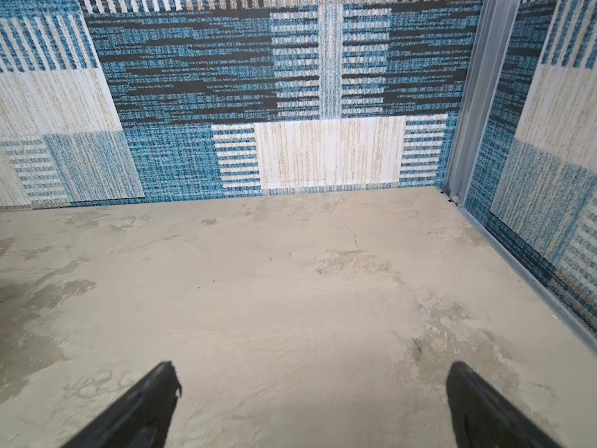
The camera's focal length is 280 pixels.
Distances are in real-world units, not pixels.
The spot at pixel x=233, y=251 and the spot at pixel x=219, y=434 sit about 0.198 meters from each other.
As far as I can tell, the spot at pixel x=374, y=241 is 0.358 meters from the camera.
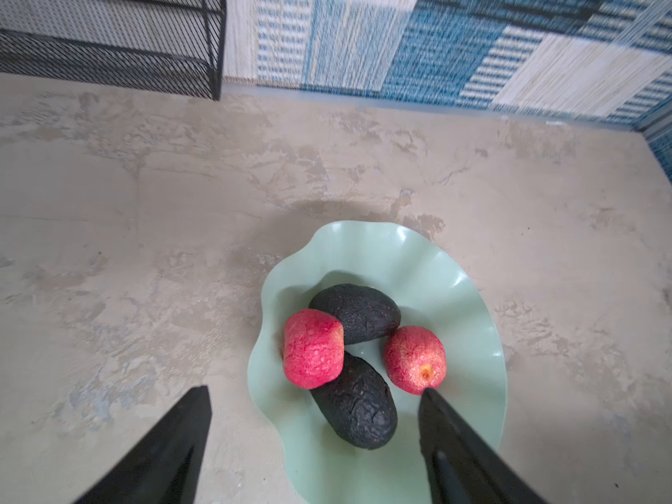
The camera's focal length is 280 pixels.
The spot at pixel x=360, y=61 and the spot at pixel x=431, y=352 sit about 0.383 meters from each other.
As far as I can tell, the spot at pixel x=445, y=51 is 0.421 meters from the camera.
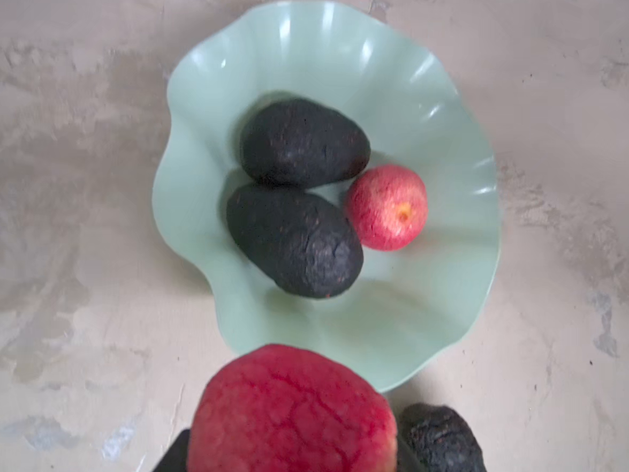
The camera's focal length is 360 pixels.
The spot at pixel x=448, y=209 and the spot at pixel x=476, y=128 sit about 0.056 meters from each other.
As far as I can tell, the spot at pixel x=30, y=382 is 0.188 meters from the camera.
